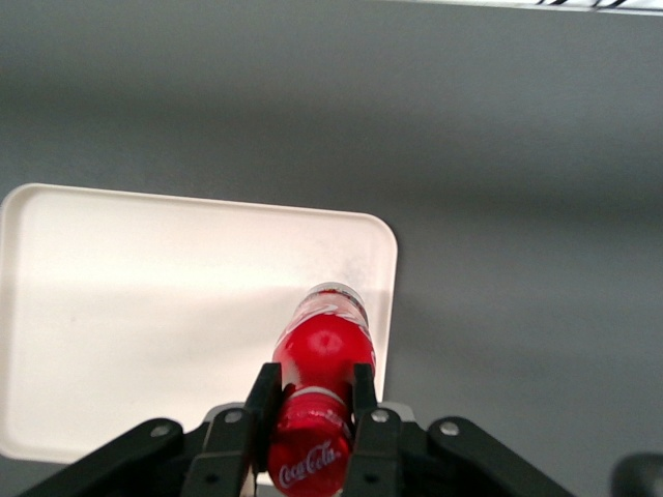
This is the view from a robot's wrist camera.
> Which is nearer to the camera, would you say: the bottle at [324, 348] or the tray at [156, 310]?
the bottle
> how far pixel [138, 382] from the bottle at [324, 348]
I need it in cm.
approx. 30.6 cm
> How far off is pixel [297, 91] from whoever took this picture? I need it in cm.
approx. 37.6 cm
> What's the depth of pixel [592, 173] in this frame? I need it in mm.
approx. 378 mm
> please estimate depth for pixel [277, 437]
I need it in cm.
approx. 12.1 cm
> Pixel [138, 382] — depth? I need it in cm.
approx. 38.8 cm
